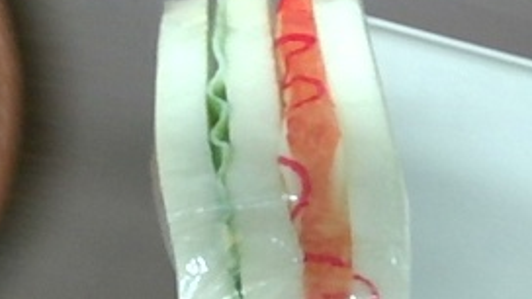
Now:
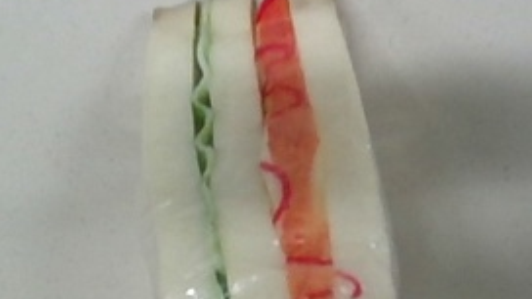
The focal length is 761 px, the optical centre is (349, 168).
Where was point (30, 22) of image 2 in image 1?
[460, 203]
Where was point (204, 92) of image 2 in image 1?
moved
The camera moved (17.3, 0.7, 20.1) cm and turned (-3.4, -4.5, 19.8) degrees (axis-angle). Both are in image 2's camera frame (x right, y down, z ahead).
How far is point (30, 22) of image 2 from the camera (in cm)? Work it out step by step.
Match in image 1: (460, 203)
Lens distortion: small
With the camera's turn undone = (460, 203) rotated by (3.4, 4.5, -19.8) degrees = (518, 108)
Shift in x = 518 - 30 = 488 px
Pixels from centre = 518 - 349 = 169 px
Depth = (focal length × move right - pixels from centre × move ahead) / shift = (761 × 17.3 - 169 × 20.1) / 488 = (13165.3 - 3396.9) / 488 = 9768.4 / 488 = 20.0 cm
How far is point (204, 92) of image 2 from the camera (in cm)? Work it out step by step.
Match in image 1: it moved, so can't triangulate
Depth ≈ 17.5 cm
